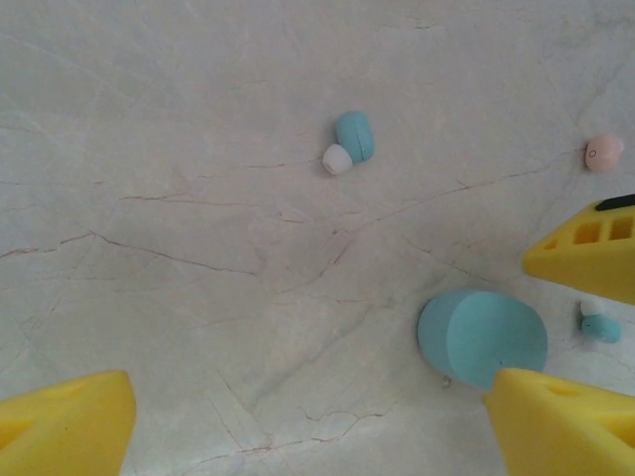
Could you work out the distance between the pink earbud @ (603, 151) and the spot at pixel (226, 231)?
8.5 in
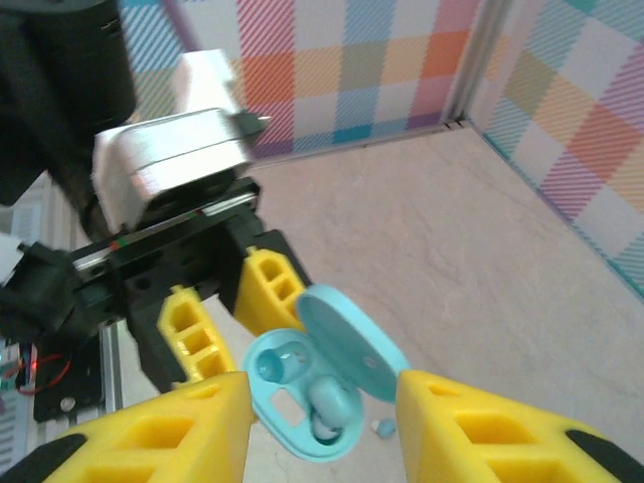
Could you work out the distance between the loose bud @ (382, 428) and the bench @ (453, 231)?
13.1 in
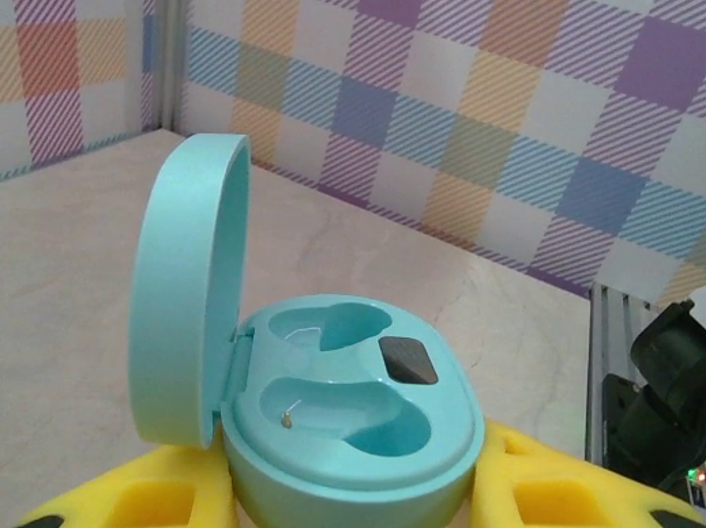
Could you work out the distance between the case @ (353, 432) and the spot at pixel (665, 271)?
30.3 in
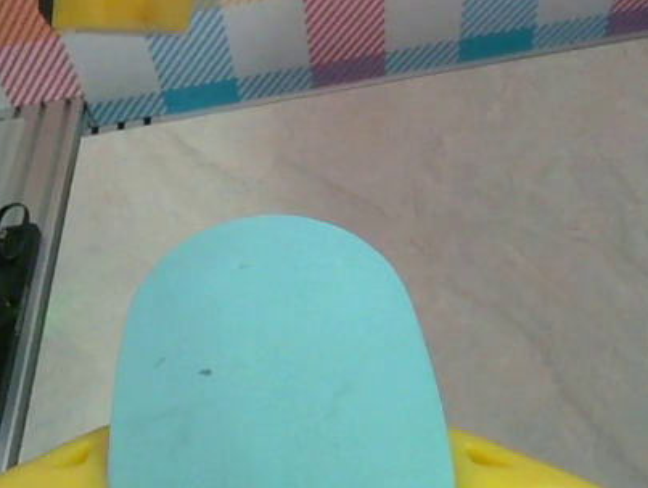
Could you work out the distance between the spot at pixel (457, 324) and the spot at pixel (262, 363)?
15.3 in
